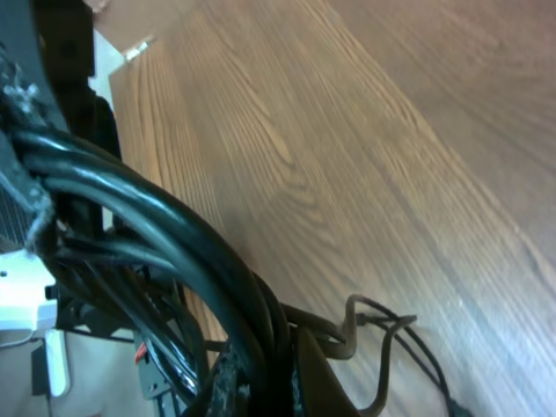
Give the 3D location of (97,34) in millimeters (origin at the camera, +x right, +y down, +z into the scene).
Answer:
(-364, -353, 759)

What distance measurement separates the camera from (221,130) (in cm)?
58.3

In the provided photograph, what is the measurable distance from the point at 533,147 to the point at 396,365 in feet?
0.850

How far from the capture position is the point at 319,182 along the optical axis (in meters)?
0.469

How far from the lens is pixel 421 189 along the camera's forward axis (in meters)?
0.410

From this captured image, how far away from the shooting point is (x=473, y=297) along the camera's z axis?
0.348 m

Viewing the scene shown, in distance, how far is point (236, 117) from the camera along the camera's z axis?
58.0 cm

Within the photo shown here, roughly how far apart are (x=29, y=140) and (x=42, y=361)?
195.7 centimetres

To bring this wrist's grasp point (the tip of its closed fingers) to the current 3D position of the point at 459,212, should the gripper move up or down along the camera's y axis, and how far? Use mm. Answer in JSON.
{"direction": "up", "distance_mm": 30}

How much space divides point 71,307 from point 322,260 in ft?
0.836

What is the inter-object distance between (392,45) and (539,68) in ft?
0.592

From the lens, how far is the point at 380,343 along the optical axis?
1.203ft

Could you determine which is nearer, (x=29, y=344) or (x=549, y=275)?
(x=549, y=275)

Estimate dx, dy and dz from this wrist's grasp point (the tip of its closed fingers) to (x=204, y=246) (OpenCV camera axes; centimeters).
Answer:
(-1.6, -2.7, -2.1)

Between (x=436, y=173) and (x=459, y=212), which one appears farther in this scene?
(x=436, y=173)

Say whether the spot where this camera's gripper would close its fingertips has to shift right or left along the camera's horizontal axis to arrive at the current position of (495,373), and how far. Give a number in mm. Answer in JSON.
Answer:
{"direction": "right", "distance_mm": 185}

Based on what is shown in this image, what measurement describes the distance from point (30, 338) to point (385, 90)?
194.6 cm

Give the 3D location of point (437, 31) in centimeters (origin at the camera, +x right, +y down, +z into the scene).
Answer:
(20.8, -23.1, 48.3)

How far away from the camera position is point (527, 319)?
323 millimetres

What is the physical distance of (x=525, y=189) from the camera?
0.364 m

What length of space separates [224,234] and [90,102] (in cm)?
35.5

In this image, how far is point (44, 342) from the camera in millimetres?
1685

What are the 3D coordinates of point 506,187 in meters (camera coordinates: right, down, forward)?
(0.231, -0.022, 0.373)

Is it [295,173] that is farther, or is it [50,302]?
[295,173]

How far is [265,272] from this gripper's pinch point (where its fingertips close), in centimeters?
36.0

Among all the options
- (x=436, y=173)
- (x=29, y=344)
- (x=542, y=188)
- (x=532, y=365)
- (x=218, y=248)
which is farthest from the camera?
(x=29, y=344)

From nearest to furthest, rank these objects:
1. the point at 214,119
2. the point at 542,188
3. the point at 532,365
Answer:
the point at 532,365
the point at 542,188
the point at 214,119
